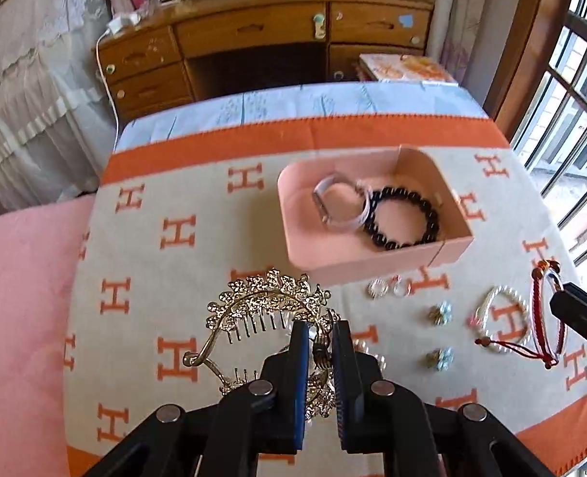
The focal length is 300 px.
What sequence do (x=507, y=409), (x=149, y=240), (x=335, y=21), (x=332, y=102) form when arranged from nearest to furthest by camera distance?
(x=507, y=409)
(x=149, y=240)
(x=332, y=102)
(x=335, y=21)

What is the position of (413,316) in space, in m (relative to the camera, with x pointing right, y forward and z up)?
(0.116, 0.265, -0.075)

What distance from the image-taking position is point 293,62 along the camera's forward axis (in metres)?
0.98

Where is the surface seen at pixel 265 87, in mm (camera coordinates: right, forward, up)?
(-122, 1120, 629)

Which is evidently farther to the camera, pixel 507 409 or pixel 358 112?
pixel 358 112

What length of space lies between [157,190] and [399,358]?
0.36 m

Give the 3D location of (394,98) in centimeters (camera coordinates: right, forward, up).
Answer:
(17.0, 45.1, 24.4)

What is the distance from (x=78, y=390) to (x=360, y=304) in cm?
34.3

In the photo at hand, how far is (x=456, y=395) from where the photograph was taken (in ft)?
0.72

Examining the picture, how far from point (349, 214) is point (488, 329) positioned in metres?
0.20

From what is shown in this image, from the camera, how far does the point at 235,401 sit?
6.8cm

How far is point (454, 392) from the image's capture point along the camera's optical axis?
221mm

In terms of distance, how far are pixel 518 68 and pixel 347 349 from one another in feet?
3.04

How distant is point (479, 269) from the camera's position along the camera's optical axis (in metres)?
0.28

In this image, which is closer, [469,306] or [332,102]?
[469,306]

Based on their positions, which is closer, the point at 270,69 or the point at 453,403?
the point at 453,403

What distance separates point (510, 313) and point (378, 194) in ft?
0.67

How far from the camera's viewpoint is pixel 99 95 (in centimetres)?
93.2

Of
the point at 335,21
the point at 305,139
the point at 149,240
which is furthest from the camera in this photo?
the point at 335,21

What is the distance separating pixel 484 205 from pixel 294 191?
0.797 feet

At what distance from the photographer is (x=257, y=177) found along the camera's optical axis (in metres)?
0.37

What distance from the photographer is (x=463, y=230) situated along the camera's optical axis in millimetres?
264

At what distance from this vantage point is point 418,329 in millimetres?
257
